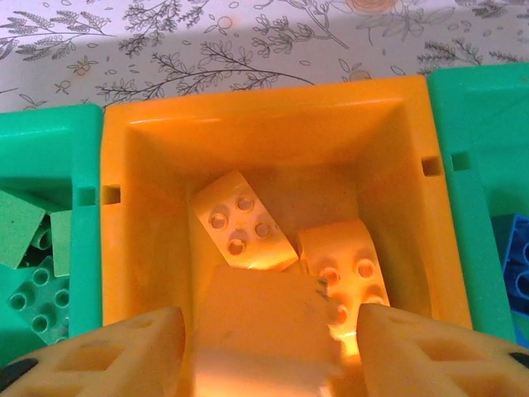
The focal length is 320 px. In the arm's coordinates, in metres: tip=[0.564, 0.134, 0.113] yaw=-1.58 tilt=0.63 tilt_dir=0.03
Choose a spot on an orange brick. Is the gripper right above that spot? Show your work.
Orange brick: pixel (264, 322)
Going straight down, the gripper lands at: (271, 321)
Error right in the image ≈ -0.001 m
Error up in the image ≈ -0.001 m
Image right, in the arm's axes = (cos(yaw), sin(yaw)) = (cos(-1.58), sin(-1.58)) = (-0.009, -1.000)
Image up, in the arm's axes = (-sin(yaw), cos(yaw)) = (1.000, -0.009)
Move = error right * image right + error up * image up = -0.001 * (-0.009, -1.000) + (-0.001) * (1.000, -0.009) = (-0.001, 0.001) m
Target = tip + move = (0.564, 0.134) + (-0.001, 0.001) = (0.563, 0.135) m
Length of the move = sqrt((-0.001)^2 + 0.001^2) = 0.001 m
Lined up (within 0.02 m)? 0.001 < 0.02, so yes
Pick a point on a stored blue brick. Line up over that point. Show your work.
Stored blue brick: pixel (516, 265)
Going straight down, the gripper lands at: (271, 321)
Error right in the image ≈ 0.122 m
Error up in the image ≈ 0.012 m
Image right, in the arm's axes = (cos(yaw), sin(yaw)) = (cos(-1.58), sin(-1.58)) = (-0.009, -1.000)
Image up, in the arm's axes = (-sin(yaw), cos(yaw)) = (1.000, -0.009)
Move = error right * image right + error up * image up = 0.122 * (-0.009, -1.000) + 0.012 * (1.000, -0.009) = (0.011, -0.122) m
Target = tip + move = (0.564, 0.134) + (0.011, -0.122) = (0.575, 0.012) m
Length of the move = sqrt(0.011^2 + (-0.122)^2) = 0.122 m
Lined up to begin with (within 0.02 m)? 0.122 >= 0.02, so no
